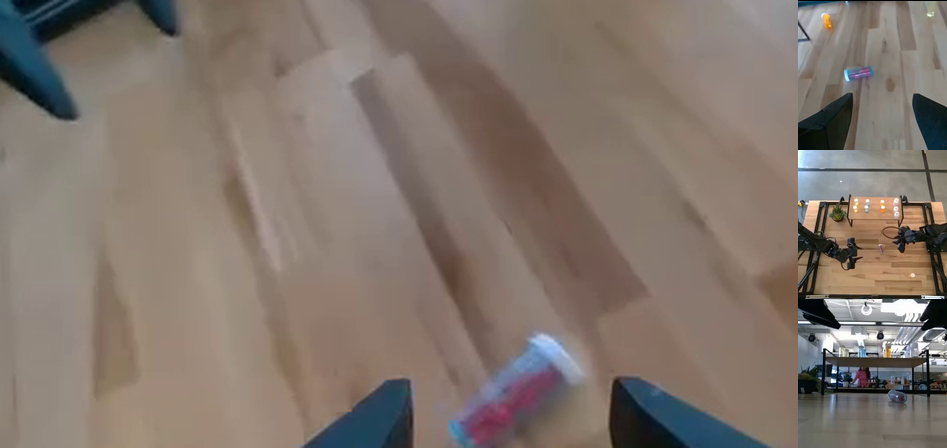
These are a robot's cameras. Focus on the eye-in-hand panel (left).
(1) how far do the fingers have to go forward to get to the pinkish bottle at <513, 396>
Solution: around 16.3 cm
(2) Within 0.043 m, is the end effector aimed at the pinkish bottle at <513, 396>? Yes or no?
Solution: no
